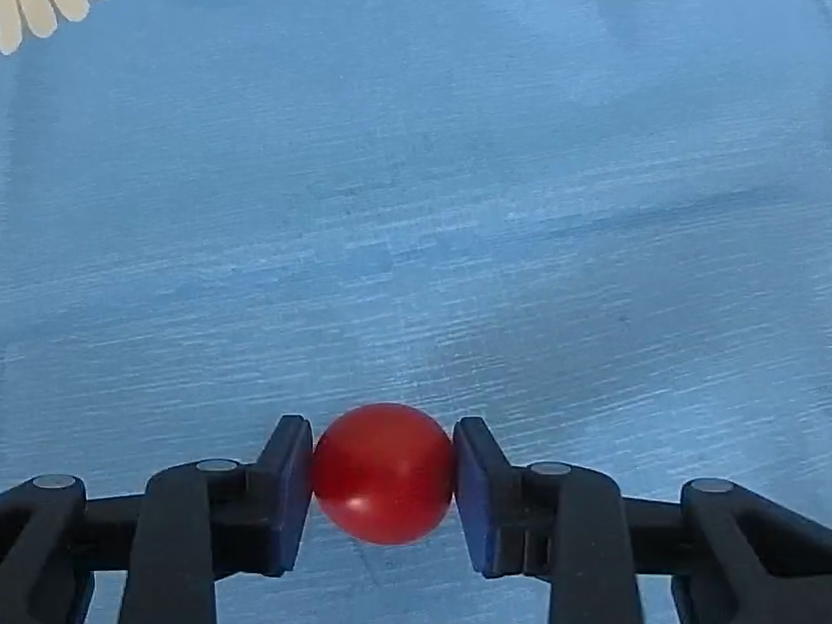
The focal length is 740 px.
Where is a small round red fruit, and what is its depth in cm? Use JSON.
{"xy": [383, 463], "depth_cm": 13.4}
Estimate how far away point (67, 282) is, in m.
0.203
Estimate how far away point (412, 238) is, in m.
0.209
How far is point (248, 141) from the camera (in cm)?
22.4
